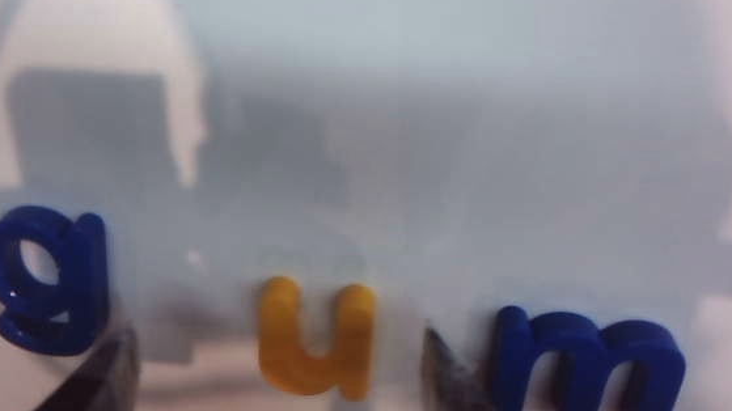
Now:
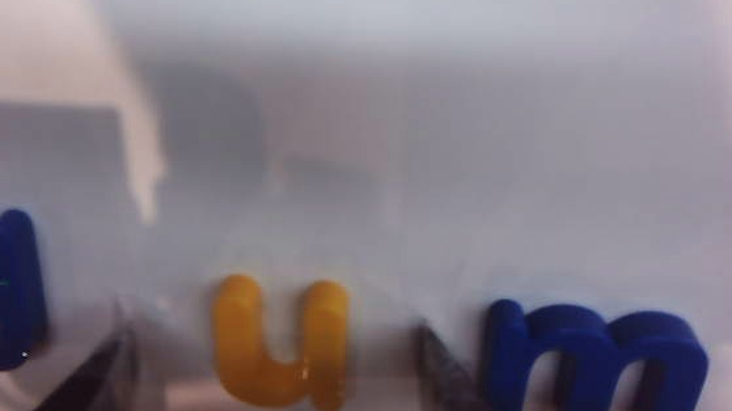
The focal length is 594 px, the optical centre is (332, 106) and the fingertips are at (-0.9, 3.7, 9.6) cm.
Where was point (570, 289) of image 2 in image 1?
[568, 299]
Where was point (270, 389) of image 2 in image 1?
[304, 380]
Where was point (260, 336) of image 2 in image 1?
[298, 332]
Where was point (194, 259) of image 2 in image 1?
[239, 258]
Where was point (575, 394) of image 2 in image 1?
[570, 393]
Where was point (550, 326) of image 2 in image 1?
[550, 330]
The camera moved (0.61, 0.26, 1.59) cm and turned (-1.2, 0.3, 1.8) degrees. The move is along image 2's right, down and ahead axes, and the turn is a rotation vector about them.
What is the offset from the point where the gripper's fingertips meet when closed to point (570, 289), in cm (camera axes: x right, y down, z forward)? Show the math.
Match in image 1: (568, 299)
Lens distortion: small, but the point shifts too little to triangulate reliably
Depth ≈ 9.4 cm
Right of the camera = (x - centre x) * depth / focal length = (570 - 332) * 9.4 / 594 = 3.8 cm
Down from the camera = (y - centre y) * depth / focal length = (289 - 106) * 9.4 / 594 = 2.9 cm
Offset = (right, down, depth) - fingertips = (3.8, 2.9, 9.4) - (-0.9, 3.7, 9.6) = (4.7, -0.8, -0.2) cm
Between the fingers? maybe
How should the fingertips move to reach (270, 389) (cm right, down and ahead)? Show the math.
Match in image 1: (304, 380)
Lens distortion: small
Without the rotation = (304, 380) rotated by (1.2, -0.3, -1.8) degrees = (310, 366)
Parallax in x = 310 - 270 = 40 px
Pixels from centre = 310 - 332 = -22 px
Depth = (focal length * move right - pixels from centre * move ahead) / parallax = (594 * 0.61 - (-22) * 1.59) / 40 = (362.34 - (-34.98)) / 40 = 397.32 / 40 = 9.9 cm
Right of the camera = (x - centre x) * depth / focal length = (270 - 332) * 9.9 / 594 = -1.0 cm
Down from the camera = (y - centre y) * depth / focal length = (389 - 106) * 9.9 / 594 = 4.7 cm
Offset = (right, down, depth) - fingertips = (-1.0, 4.7, 9.9) - (-0.9, 3.7, 9.6) = (-0.1, 1.0, 0.3) cm
Between the fingers? maybe
